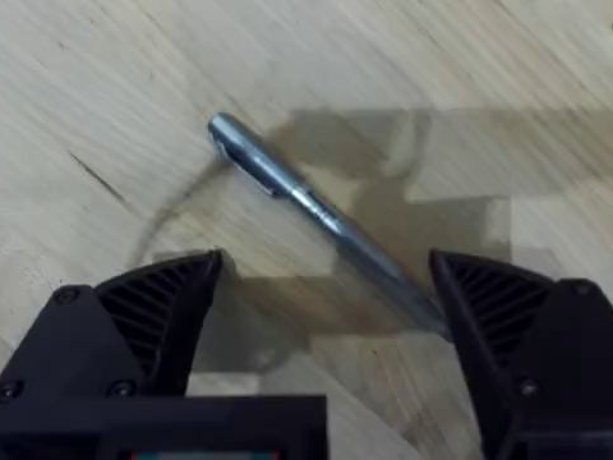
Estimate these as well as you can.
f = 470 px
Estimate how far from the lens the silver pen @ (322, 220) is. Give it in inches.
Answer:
around 7.9 inches
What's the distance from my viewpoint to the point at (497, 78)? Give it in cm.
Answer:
around 19.1 centimetres
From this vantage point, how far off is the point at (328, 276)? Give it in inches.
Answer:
around 8.3 inches
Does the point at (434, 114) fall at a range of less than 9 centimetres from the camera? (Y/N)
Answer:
N
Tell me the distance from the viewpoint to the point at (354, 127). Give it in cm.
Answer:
around 19.8 centimetres
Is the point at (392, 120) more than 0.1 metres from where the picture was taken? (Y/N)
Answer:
Y
